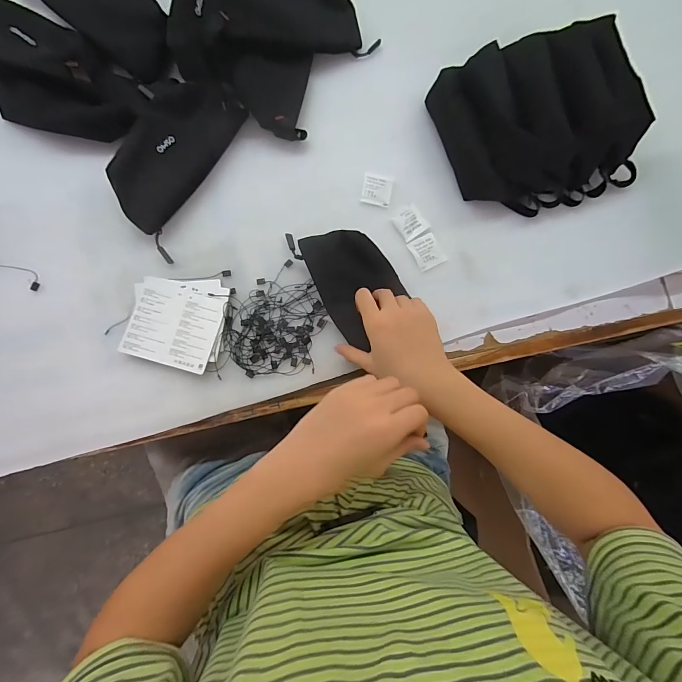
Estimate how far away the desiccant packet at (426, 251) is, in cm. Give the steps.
Opposite edges: (418, 237), (435, 266)
True size ≈ 4.4 cm
Size in pixels = √((435 - 418)² + (266 - 237)²) = 34 px
Focal length ≈ 360 px
Depth = focal length × true size / size in pixels = 360 × 4.4 / 34 = 46.6 cm
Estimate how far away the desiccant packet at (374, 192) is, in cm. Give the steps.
Opposite edges: (380, 175), (373, 205)
True size ≈ 4.1 cm
Size in pixels = √((380 - 373)² + (205 - 175)²) = 31 px
Depth = focal length × true size / size in pixels = 360 × 4.1 / 31 = 47.6 cm
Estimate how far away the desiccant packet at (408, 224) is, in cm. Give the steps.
Opposite edges: (401, 209), (420, 236)
True size ≈ 4.3 cm
Size in pixels = √((420 - 401)² + (236 - 209)²) = 33 px
Depth = focal length × true size / size in pixels = 360 × 4.3 / 33 = 46.9 cm
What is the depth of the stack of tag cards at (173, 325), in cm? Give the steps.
Opposite edges: (133, 307), (222, 331)
True size ≈ 10.9 cm
Size in pixels = √((222 - 133)² + (331 - 307)²) = 92 px
Depth = focal length × true size / size in pixels = 360 × 10.9 / 92 = 42.7 cm
